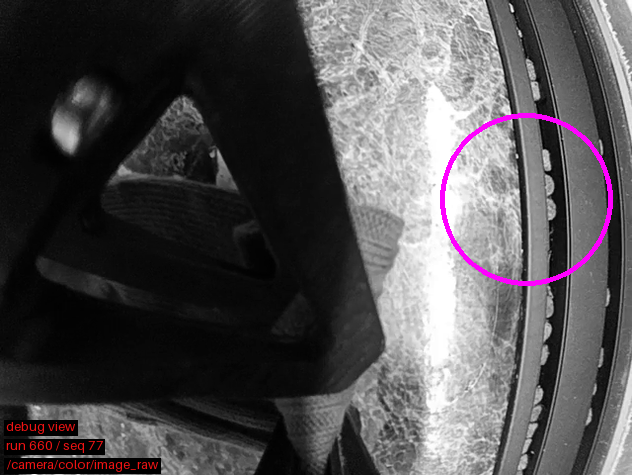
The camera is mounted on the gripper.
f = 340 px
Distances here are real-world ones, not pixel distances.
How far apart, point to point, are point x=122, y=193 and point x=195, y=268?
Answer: It's about 4.8 cm.
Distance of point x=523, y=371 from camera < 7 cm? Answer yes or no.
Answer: No.
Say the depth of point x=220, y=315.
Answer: Roughly 9.1 cm.
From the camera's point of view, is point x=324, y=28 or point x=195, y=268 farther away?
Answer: My answer is point x=324, y=28.
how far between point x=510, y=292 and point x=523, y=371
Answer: roughly 2.9 cm
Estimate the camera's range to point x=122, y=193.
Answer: Close to 9.9 cm.
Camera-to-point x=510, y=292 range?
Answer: That's 9.4 cm.
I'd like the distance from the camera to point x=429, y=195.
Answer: The depth is 9.7 cm.
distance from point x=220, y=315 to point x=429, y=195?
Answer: Looks like 7.0 cm.
